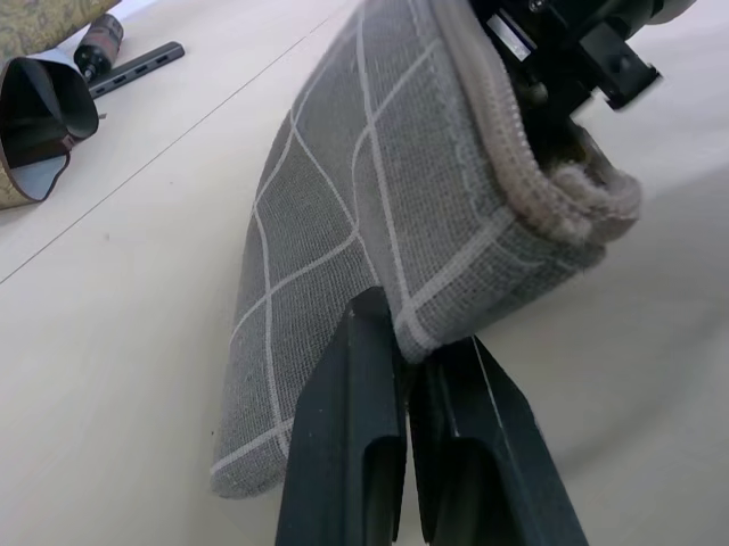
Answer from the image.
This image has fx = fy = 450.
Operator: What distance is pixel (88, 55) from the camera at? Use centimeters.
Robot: 40 centimeters.
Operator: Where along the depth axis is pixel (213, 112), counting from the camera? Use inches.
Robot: Pixel (213, 112) sits about 12 inches away.
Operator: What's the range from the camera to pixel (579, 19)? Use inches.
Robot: I'd estimate 5 inches.
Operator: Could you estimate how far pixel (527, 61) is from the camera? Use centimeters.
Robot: 13 centimeters from the camera.
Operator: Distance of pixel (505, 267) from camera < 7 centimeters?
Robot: Yes
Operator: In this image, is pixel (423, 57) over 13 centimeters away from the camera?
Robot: No
